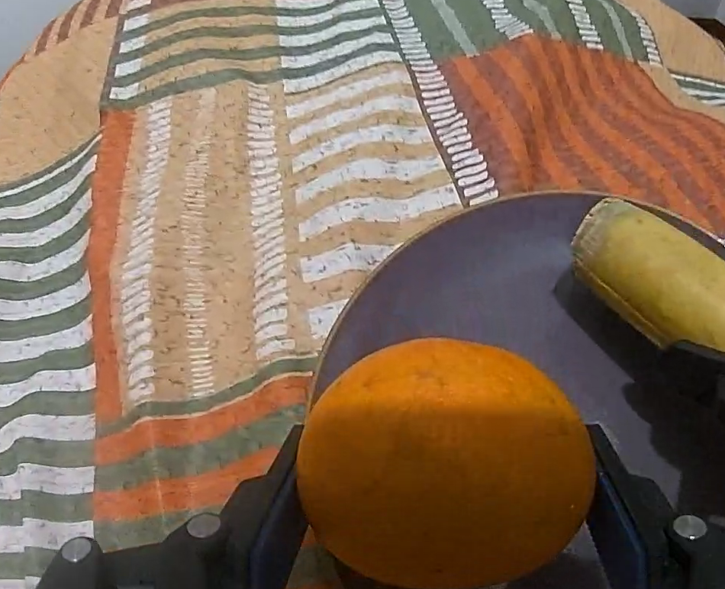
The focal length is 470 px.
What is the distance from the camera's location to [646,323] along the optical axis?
12.4 cm

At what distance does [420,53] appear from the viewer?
272mm

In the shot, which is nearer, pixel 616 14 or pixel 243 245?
pixel 243 245

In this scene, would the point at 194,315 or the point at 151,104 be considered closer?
the point at 194,315

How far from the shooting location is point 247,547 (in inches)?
2.76

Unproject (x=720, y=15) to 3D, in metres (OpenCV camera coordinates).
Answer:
(1.490, -1.285, 1.343)

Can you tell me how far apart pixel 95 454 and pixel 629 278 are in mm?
216

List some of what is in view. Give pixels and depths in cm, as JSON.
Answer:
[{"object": "dark purple plate", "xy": [487, 278], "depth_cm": 16.7}, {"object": "striped bedspread", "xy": [220, 202], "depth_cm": 22.3}]

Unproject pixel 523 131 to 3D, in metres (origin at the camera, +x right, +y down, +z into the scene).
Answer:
(0.078, -0.083, 0.216)

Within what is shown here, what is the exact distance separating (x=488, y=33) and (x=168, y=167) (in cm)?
21.6

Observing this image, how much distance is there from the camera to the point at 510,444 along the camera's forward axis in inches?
2.88

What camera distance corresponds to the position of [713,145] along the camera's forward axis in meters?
0.20

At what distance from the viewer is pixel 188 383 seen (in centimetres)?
17.7

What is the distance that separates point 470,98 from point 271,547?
23.9 cm

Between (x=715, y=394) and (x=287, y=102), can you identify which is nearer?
(x=715, y=394)

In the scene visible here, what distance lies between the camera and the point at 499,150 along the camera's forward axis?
0.694 ft

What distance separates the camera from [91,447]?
0.17 metres

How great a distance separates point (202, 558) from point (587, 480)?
0.237ft
